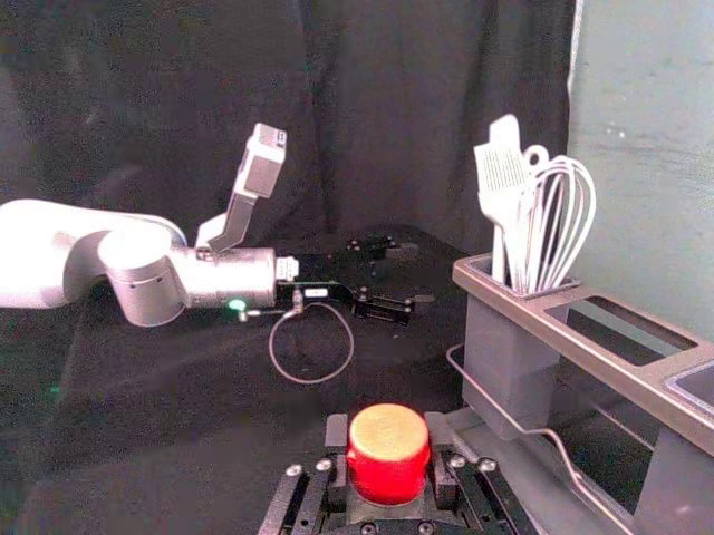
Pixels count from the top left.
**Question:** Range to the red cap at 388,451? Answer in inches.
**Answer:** 5.2in

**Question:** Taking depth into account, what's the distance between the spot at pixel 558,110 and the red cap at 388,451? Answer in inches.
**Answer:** 34.1in

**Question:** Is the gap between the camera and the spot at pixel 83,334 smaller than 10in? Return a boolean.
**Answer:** false

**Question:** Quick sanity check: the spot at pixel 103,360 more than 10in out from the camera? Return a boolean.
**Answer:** true

